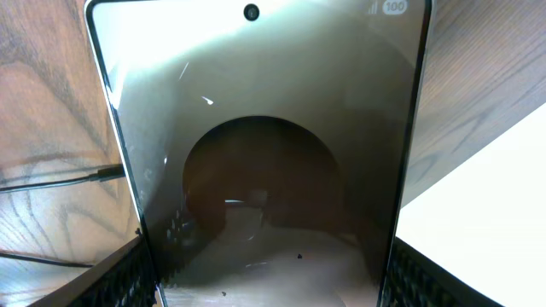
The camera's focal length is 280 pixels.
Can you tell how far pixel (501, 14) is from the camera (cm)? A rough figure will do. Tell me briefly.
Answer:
Roughly 23 centimetres from the viewpoint.
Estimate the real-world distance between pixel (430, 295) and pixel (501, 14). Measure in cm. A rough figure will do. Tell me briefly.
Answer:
Around 27 centimetres, point to point.
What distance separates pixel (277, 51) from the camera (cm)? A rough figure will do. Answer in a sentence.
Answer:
The depth is 6 centimetres.
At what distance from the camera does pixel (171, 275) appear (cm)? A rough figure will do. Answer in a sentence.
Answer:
The depth is 8 centimetres.
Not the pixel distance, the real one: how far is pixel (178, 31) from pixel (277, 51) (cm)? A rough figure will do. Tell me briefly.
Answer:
roughly 2 centimetres
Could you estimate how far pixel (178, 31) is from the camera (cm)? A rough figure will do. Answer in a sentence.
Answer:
The depth is 6 centimetres.
